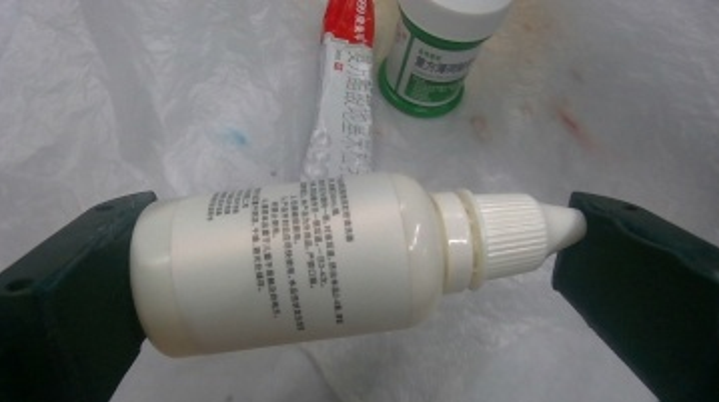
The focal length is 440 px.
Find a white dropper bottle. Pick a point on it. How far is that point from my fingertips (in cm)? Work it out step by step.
Where the fingertips would meet: pixel (360, 221), depth ≈ 10.8 cm
White dropper bottle: pixel (321, 259), depth ≈ 6.7 cm
Ahead = object depth - fingertip depth = 6.7 - 10.8 = -4.1 cm
Right of the fingertips ≈ -0.8 cm
Down from the fingertips ≈ 0.7 cm
Total distance = √(ahead² + right² + down²) = √((-4.1)² + (-0.8)² + 0.7²) = 4.2 cm
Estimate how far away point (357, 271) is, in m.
0.07
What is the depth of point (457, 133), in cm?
18.8
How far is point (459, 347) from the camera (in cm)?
15.3
